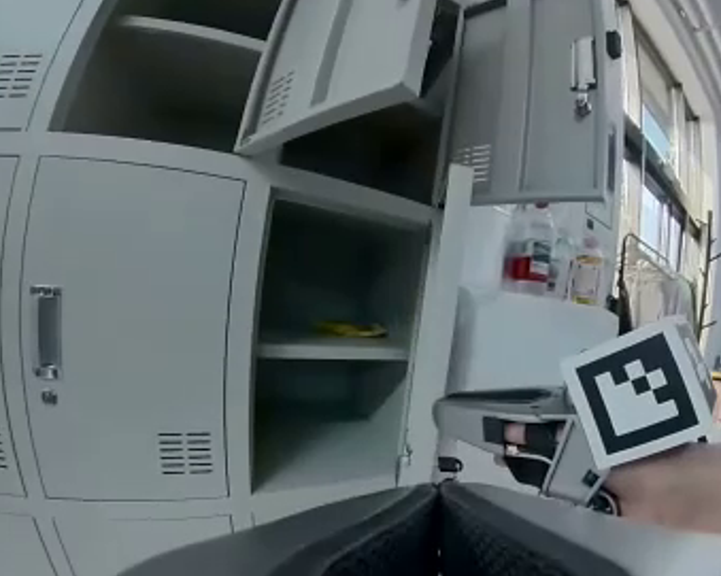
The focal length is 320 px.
distance from camera to the spot at [449, 156]? I need it in millimetres. Tell me briefly.
Answer:
About 510 millimeters.
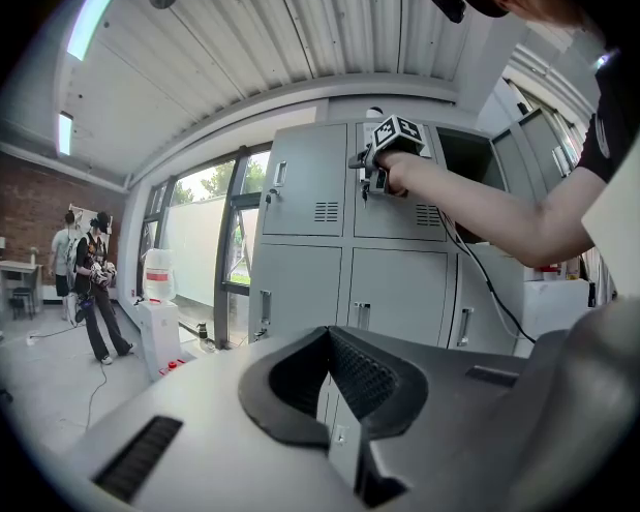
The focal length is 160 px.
distance from camera to the spot at [284, 263]? I need it in millimetres. Tell me briefly.
Answer:
About 468 millimeters.
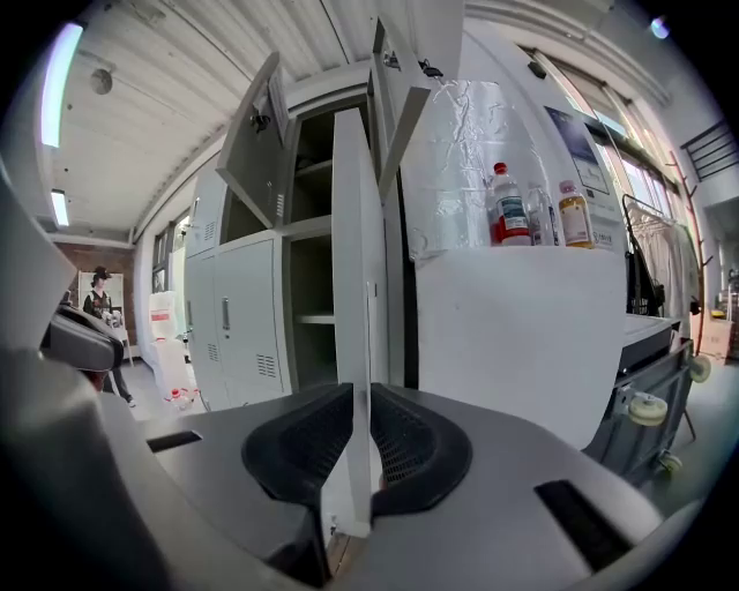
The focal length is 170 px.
distance from camera to the spot at [409, 330]? I need it in millimetres. Tell me briefly.
Answer:
About 357 millimeters.
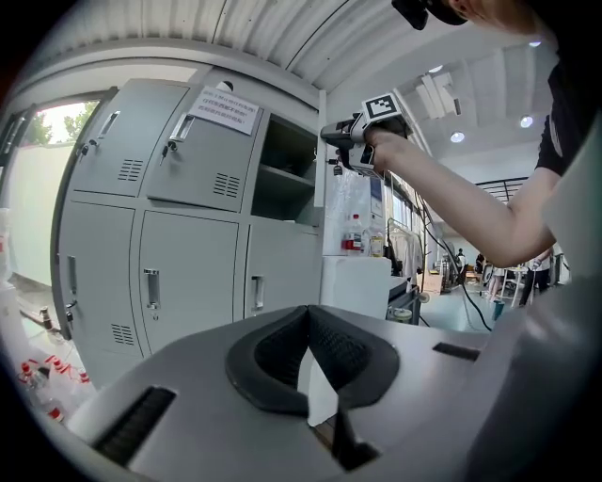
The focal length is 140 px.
distance from camera to the spot at [249, 261]? I need it in millimetres. Tell me briefly.
Answer:
About 403 millimeters.
